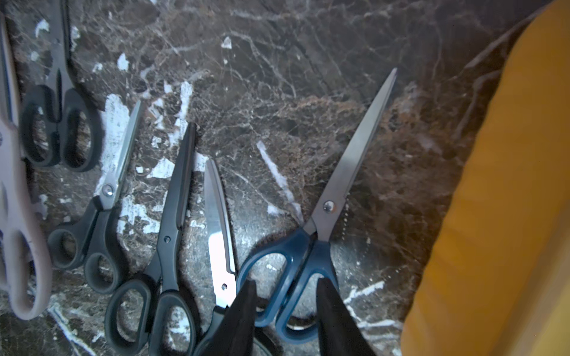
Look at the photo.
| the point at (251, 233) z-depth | 0.137 m |
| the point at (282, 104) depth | 0.121 m |
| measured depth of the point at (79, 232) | 0.143 m |
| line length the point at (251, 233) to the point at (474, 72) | 0.155 m |
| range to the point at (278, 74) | 0.119 m |
